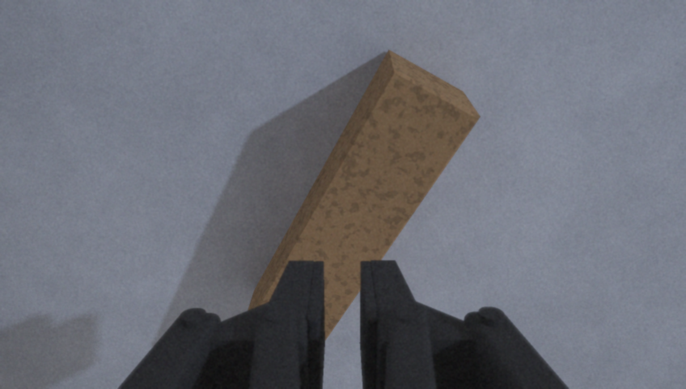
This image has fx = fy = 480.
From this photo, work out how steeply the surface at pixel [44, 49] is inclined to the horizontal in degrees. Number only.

0

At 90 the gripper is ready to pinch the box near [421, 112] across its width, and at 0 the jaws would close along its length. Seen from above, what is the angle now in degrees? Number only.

62

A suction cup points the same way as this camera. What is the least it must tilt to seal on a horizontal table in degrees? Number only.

27

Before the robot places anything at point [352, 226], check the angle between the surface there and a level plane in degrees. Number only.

0

